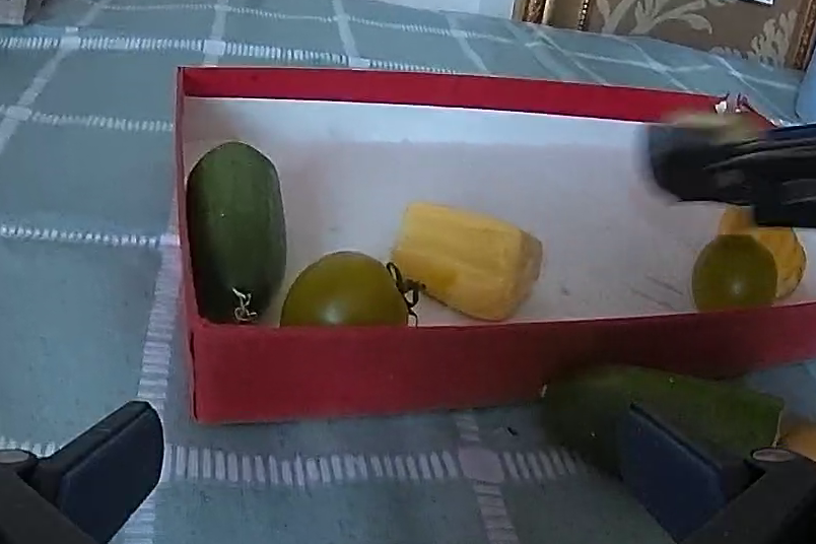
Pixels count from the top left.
How long is the yellow fruit located at (477,264)?
(A) 103 mm (B) 49 mm (C) 217 mm (D) 456 mm
=> (B) 49 mm
For a two-finger grasp, how wide is the yellow fruit located at (477,264)?
(A) 12 mm (B) 32 mm (C) 20 mm (D) 8 mm
=> (B) 32 mm
Is the yellow fruit located at (477,264) or is the green tomato located at (347,287) the farther one from the camera?
(A) the yellow fruit (B) the green tomato
=> (A) the yellow fruit
Say the depth of the red case located at (251,375).
(A) 266 mm (B) 379 mm (C) 187 mm (D) 131 mm
=> (C) 187 mm
